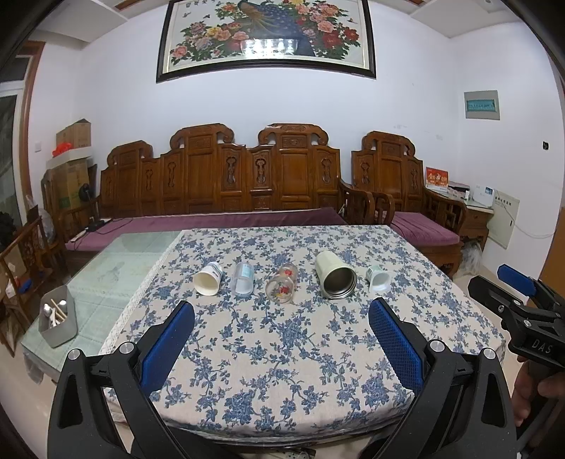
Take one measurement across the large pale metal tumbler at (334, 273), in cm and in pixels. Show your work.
Actual size ≈ 9.4 cm
Endpoints: (317, 278), (353, 269)
Apparent size = sqrt((353 - 317)^2 + (278 - 269)^2) = 37 px
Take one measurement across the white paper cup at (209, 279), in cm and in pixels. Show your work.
Actual size ≈ 7.1 cm
Endpoints: (201, 269), (218, 291)
Apparent size = sqrt((218 - 201)^2 + (291 - 269)^2) = 28 px
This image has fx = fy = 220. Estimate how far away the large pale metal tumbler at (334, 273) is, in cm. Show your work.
Depth = focal length * actual size / apparent size = 220 * 9.4 / 37 = 55.9 cm
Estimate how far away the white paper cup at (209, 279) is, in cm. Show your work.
Depth = focal length * actual size / apparent size = 220 * 7.1 / 28 = 55.8 cm
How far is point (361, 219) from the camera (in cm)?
118.0
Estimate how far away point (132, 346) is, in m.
0.07
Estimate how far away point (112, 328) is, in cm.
37.6
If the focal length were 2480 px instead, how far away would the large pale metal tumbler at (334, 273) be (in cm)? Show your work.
Depth = focal length * actual size / apparent size = 2480 * 9.4 / 37 = 630.1 cm
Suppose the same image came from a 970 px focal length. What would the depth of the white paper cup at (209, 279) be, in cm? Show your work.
Depth = focal length * actual size / apparent size = 970 * 7.1 / 28 = 246.0 cm
